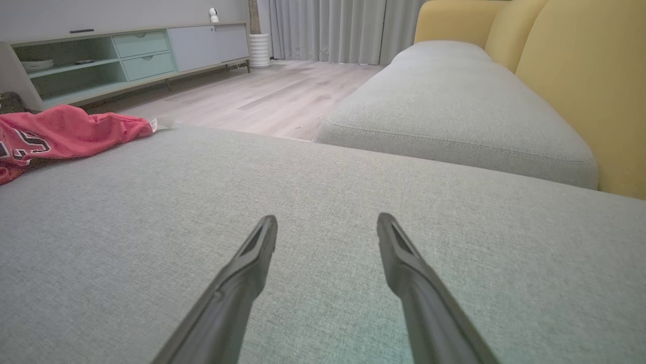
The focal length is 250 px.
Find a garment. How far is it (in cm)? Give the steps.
Location: (66, 132)
Edges: (63, 104), (79, 157)
Size in pixels = √((79 − 63)² + (157 − 104)²) = 55 px
True size ≈ 7.4 cm
Depth = focal length × true size ÷ size in pixels = 250 × 7.4 ÷ 55 = 33.6 cm
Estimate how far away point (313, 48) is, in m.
3.522
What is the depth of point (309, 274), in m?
0.163
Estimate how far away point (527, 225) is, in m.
0.202
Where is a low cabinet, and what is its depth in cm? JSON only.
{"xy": [126, 56], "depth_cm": 168.7}
